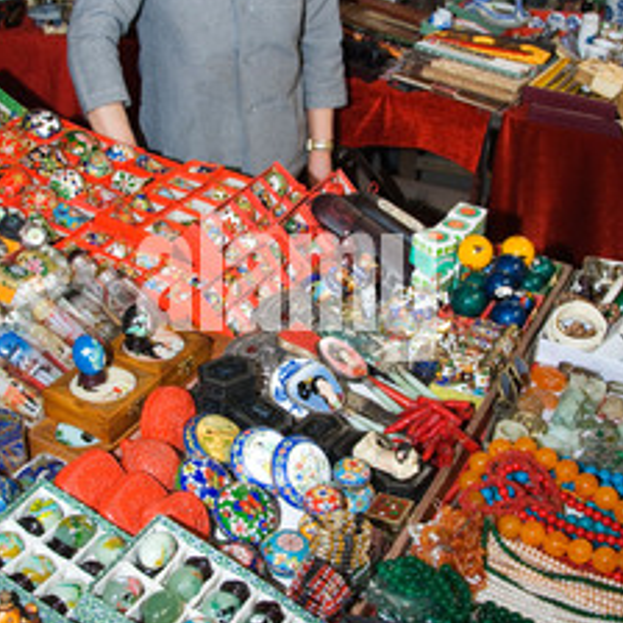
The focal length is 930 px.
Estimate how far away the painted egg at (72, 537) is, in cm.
157.3
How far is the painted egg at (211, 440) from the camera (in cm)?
176.4
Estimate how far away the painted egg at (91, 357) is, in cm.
183.6
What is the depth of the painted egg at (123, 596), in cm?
145.0
